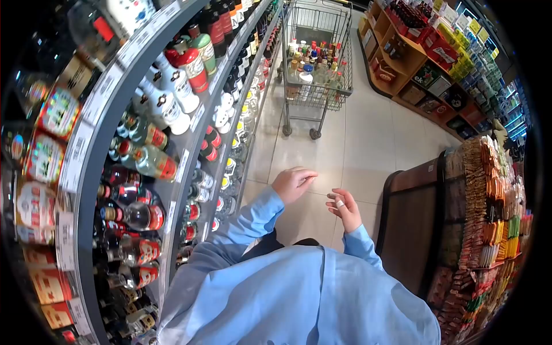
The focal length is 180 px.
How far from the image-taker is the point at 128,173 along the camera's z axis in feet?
1.405

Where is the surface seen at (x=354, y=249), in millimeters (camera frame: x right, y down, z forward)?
(216, 193, 366)

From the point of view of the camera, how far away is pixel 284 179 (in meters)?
0.389

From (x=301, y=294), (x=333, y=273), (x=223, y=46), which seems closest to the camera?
(x=301, y=294)

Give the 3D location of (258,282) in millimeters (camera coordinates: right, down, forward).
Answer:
(-11, 151, 204)

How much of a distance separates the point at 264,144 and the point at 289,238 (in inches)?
29.89

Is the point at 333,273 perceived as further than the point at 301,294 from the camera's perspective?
Yes

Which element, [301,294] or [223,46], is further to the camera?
[223,46]

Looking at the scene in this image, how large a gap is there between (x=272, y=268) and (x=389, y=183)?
1474mm

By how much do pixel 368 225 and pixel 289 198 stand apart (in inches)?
47.38

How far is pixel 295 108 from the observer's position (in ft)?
4.854

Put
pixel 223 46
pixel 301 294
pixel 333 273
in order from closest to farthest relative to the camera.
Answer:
pixel 301 294
pixel 333 273
pixel 223 46

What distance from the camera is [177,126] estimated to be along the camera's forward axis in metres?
0.534

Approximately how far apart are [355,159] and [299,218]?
0.687m

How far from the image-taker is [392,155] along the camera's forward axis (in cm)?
134.7

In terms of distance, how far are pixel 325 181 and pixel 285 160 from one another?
1.183 feet

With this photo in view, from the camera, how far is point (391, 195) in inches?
45.05

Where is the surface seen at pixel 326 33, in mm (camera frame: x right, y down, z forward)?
(416, -956, 908)

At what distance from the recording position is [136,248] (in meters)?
0.333

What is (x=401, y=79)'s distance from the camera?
1224 mm

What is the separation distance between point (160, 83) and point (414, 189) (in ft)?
4.796

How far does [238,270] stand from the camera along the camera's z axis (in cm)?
21.8
